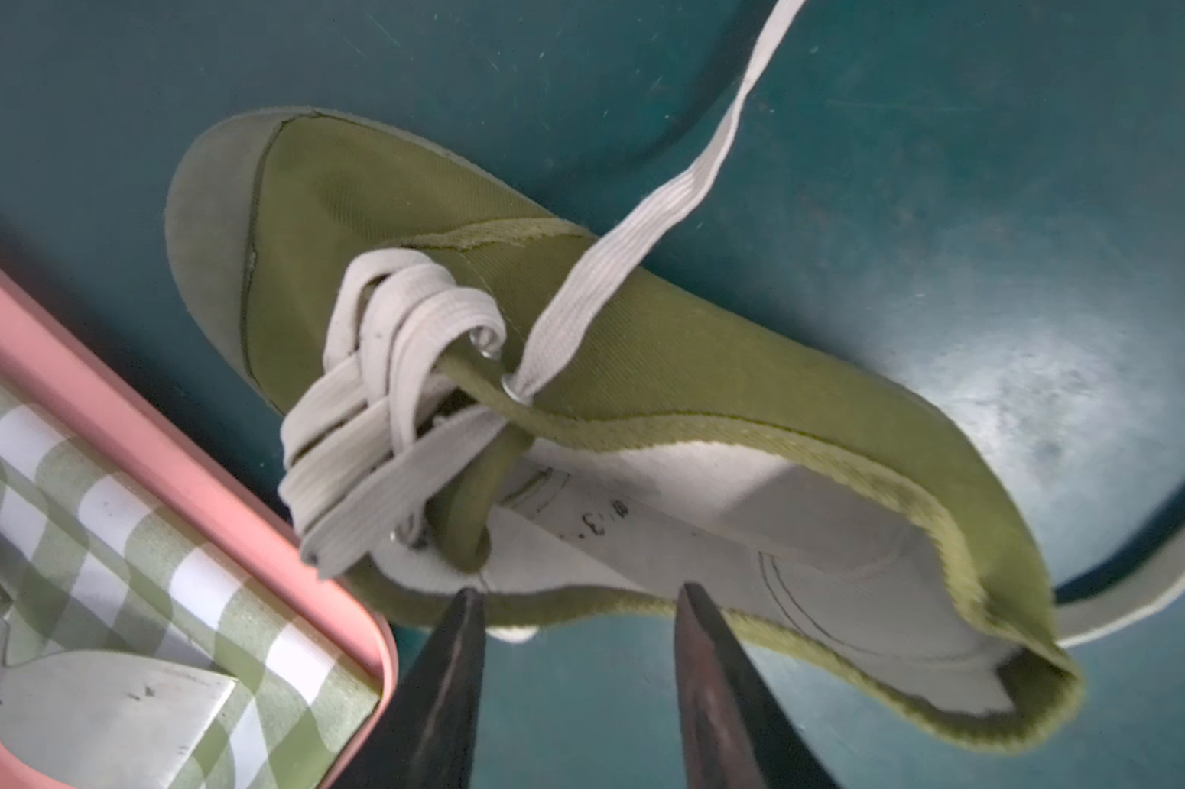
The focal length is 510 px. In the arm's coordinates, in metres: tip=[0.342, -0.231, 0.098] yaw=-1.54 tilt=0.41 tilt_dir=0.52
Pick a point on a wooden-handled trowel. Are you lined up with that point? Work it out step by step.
Wooden-handled trowel: at (89, 707)
Spot straight below the gripper: (628, 459)
Error right in the picture ≈ -0.220 m
Error up in the picture ≈ -0.105 m
Picture right, in the arm's axes = (cos(yaw), sin(yaw)) = (cos(-1.54), sin(-1.54)) = (0.031, -1.000)
Picture up, in the arm's axes = (-sin(yaw), cos(yaw)) = (1.000, 0.031)
Move = error right × picture right + error up × picture up = -0.220 × (0.031, -1.000) + (-0.105) × (1.000, 0.031) = (-0.112, 0.217) m
Target = tip + move = (0.342, -0.231) + (-0.112, 0.217) = (0.230, -0.014) m
Distance to move = √((-0.112)² + 0.217²) = 0.244 m
Lined up (within 0.02 m)? 0.244 ≥ 0.02, so no
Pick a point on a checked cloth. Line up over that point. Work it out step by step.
Checked cloth: at (89, 525)
Spot straight below the gripper: (628, 459)
Error right in the picture ≈ -0.218 m
Error up in the picture ≈ -0.033 m
Picture right, in the arm's axes = (cos(yaw), sin(yaw)) = (cos(-1.54), sin(-1.54)) = (0.031, -1.000)
Picture up, in the arm's axes = (-sin(yaw), cos(yaw)) = (1.000, 0.031)
Move = error right × picture right + error up × picture up = -0.218 × (0.031, -1.000) + (-0.033) × (1.000, 0.031) = (-0.040, 0.217) m
Target = tip + move = (0.342, -0.231) + (-0.040, 0.217) = (0.302, -0.014) m
Distance to move = √((-0.040)² + 0.217²) = 0.221 m
Lined up before moving (within 0.02 m)? 0.221 ≥ 0.02, so no
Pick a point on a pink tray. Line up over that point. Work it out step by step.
Pink tray: at (10, 319)
Spot straight below the gripper: (628, 459)
Error right in the picture ≈ -0.257 m
Error up in the picture ≈ 0.044 m
Picture right, in the arm's axes = (cos(yaw), sin(yaw)) = (cos(-1.54), sin(-1.54)) = (0.031, -1.000)
Picture up, in the arm's axes = (-sin(yaw), cos(yaw)) = (1.000, 0.031)
Move = error right × picture right + error up × picture up = -0.257 × (0.031, -1.000) + 0.044 × (1.000, 0.031) = (0.036, 0.258) m
Target = tip + move = (0.342, -0.231) + (0.036, 0.258) = (0.378, 0.027) m
Distance to move = √(0.036² + 0.258²) = 0.260 m
Lined up before moving (within 0.02 m)? 0.260 ≥ 0.02, so no
